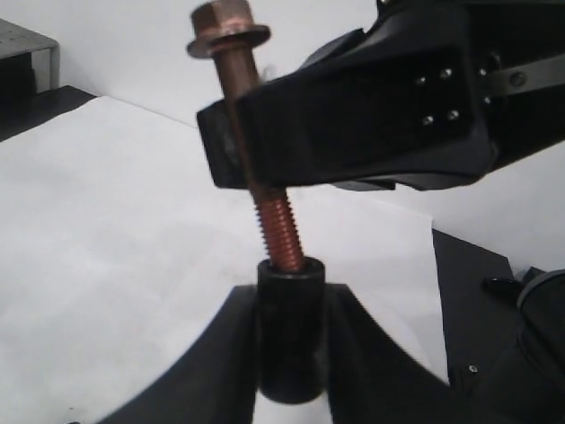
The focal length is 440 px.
10 inches — is pixel <215, 257> closer than that to the camera?
no
So how far away from us is pixel <332, 325> in this picture in inches? Number only.
3.8
Which is at less depth: pixel <214, 189> or pixel <415, 92>?
pixel <415, 92>
Tell me the distance from the camera to pixel <82, 381>. (in inches) Number only.
13.6
Between pixel <533, 289> and pixel <304, 242>, which is nearer the lens?
pixel <533, 289>
Tell me how far it is between pixel <304, 242> and pixel <332, 325>. (in inches) Number only.
17.7
